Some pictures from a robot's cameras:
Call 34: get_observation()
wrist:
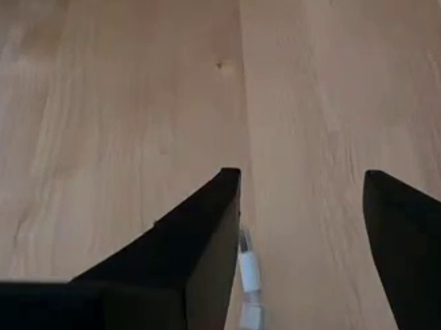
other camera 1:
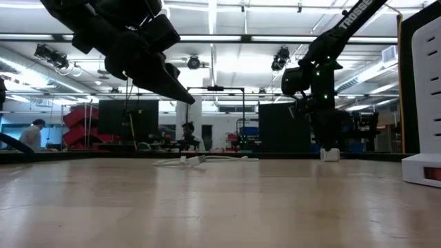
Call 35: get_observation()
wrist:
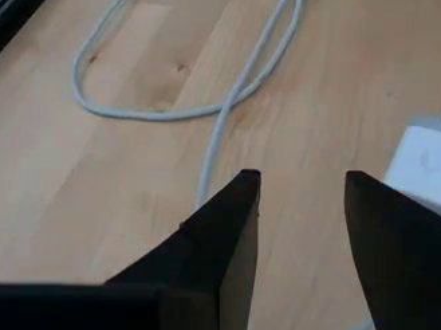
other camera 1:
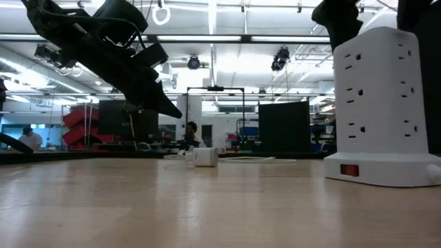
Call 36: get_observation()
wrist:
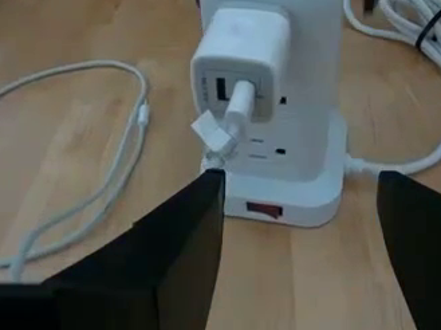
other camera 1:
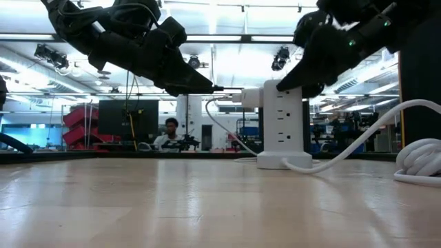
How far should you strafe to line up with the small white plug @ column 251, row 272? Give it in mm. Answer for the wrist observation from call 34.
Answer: Left: 13 millimeters.
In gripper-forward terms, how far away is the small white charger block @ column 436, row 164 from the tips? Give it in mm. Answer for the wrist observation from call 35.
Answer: 74 millimeters.
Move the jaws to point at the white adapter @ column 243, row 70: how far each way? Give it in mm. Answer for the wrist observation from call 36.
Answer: Left: 15 millimeters; up: 18 millimeters.
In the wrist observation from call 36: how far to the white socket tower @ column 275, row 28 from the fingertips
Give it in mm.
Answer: 73 millimeters.
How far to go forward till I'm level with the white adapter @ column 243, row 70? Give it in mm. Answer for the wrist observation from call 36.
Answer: 51 millimeters.
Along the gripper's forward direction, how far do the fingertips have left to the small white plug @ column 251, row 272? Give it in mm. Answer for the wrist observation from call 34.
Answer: 70 millimeters.
